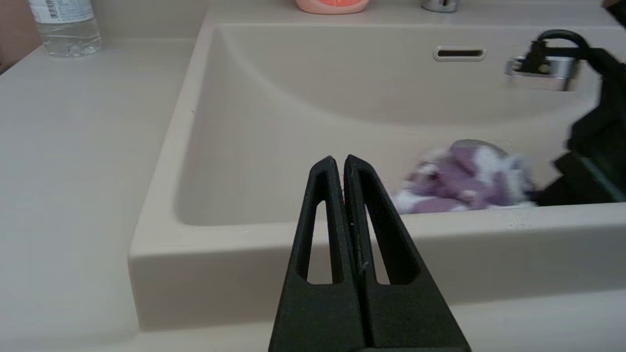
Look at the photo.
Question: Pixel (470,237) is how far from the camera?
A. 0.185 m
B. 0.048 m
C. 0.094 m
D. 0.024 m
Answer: A

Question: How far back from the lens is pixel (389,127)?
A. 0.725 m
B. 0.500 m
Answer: B

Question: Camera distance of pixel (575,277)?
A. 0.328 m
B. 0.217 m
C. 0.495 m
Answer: B

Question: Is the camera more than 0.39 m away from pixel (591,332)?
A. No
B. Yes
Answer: A

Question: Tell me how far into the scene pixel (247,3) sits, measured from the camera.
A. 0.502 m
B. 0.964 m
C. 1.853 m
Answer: A

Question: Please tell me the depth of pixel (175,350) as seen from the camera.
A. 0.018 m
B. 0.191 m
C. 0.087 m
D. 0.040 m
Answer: B

